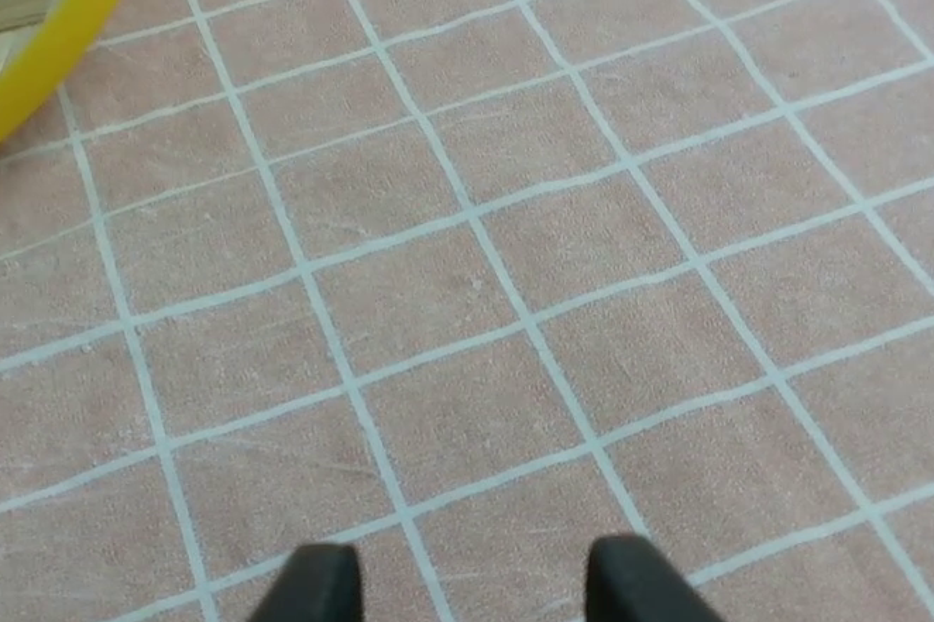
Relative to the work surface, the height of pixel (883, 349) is 0.000 metres.
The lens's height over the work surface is 0.257 metres.
